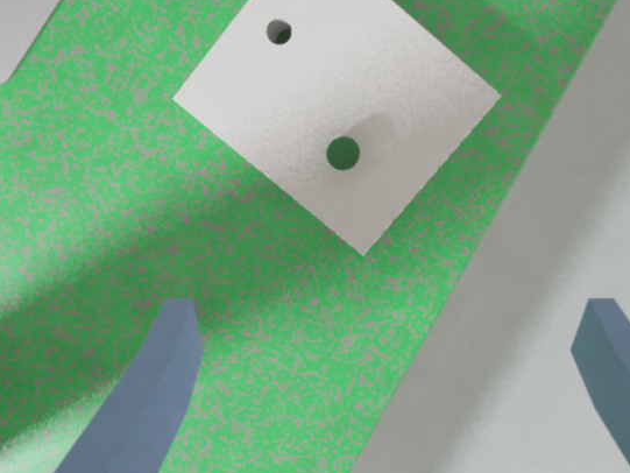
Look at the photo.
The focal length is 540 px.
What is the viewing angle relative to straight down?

Approximately 13°

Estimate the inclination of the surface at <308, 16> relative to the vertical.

Approximately 90°

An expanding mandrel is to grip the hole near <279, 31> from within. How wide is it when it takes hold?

Approximately 0.013 m

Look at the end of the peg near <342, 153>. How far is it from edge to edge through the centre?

Approximately 0.016 m

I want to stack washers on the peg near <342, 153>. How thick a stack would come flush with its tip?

Approximately 0.017 m

